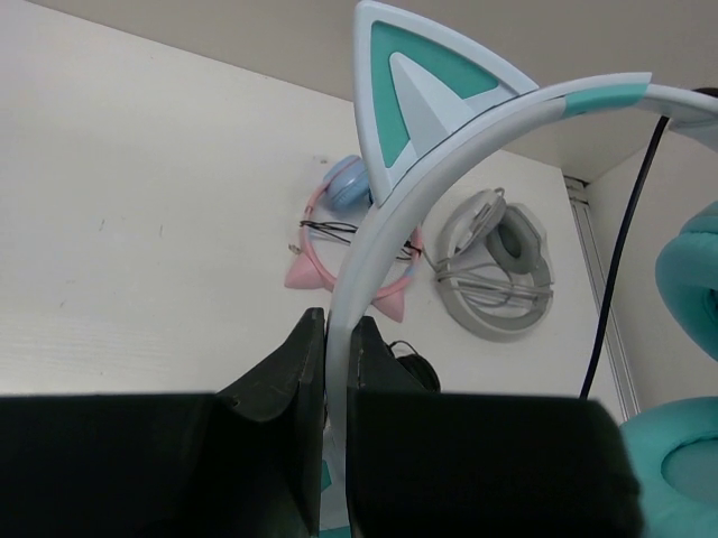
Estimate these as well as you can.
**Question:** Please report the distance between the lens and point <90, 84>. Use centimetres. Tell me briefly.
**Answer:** Point <90, 84> is at a depth of 58.0 centimetres.

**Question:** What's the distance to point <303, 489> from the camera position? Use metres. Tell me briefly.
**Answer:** Point <303, 489> is at a depth of 0.098 metres.

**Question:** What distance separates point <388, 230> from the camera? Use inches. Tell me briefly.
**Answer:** Point <388, 230> is at a depth of 4.7 inches.

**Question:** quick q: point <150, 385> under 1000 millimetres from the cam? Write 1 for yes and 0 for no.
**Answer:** 1

